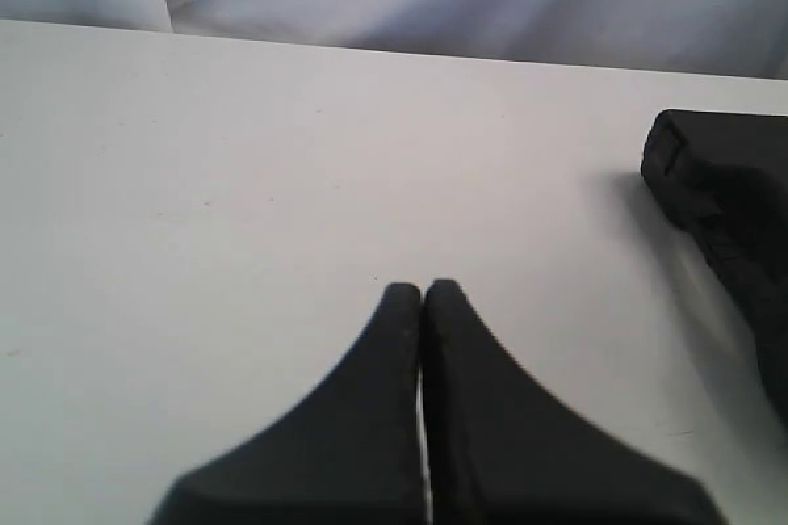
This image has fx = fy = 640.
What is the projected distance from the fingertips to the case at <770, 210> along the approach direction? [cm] About 26.2 cm.
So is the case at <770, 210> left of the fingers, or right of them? Right.
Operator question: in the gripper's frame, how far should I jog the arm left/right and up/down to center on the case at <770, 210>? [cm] 21.1 cm to the right, 8.3 cm down.
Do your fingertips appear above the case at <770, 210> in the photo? No.
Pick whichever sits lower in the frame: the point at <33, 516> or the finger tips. The point at <33, 516>.
